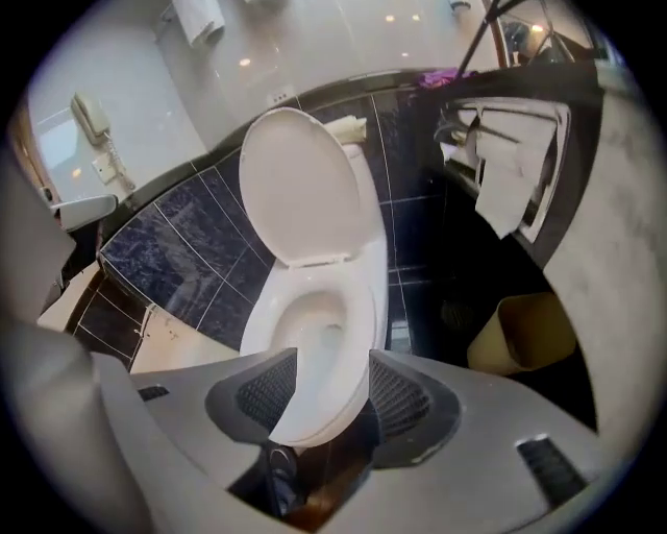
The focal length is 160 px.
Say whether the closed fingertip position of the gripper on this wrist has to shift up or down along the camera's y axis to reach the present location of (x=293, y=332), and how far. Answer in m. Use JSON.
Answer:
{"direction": "down", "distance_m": 0.156}

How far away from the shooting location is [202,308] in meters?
0.484

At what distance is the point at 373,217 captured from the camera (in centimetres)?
47.7

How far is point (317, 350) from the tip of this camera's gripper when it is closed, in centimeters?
46.9

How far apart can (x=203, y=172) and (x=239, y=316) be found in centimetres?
65.5

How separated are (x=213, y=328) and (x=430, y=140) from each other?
3.207ft

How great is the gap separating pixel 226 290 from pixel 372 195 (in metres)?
0.680

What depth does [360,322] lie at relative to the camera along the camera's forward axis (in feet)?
1.095

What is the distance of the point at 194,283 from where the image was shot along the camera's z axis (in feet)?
1.519

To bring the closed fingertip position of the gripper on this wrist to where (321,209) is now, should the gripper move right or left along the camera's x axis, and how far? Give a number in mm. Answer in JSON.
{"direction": "left", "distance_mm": 29}

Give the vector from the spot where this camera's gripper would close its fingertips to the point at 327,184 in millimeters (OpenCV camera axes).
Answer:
(-11, -275, 262)

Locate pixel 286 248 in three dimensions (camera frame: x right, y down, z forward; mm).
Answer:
(-162, -76, 507)

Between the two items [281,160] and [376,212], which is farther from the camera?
[376,212]

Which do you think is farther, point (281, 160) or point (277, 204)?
point (277, 204)

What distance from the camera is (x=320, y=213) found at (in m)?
0.419

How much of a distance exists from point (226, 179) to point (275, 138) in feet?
1.480

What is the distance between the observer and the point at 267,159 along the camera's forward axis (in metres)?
0.353

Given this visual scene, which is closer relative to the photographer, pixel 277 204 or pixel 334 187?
pixel 334 187

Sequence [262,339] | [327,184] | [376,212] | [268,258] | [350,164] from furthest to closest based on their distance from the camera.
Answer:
1. [268,258]
2. [376,212]
3. [262,339]
4. [327,184]
5. [350,164]

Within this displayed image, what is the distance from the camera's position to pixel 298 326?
53.2 centimetres

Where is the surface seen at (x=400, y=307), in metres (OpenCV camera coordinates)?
(0.323, 0.175, 0.732)

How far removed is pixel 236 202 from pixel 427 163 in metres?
0.851

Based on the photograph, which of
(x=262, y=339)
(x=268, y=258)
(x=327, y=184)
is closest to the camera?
(x=327, y=184)

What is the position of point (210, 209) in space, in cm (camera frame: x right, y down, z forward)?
(-52.2, -26.2, 53.3)

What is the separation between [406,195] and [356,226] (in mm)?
329

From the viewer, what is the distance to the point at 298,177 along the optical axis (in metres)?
0.373

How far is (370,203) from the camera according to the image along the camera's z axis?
1.471 ft
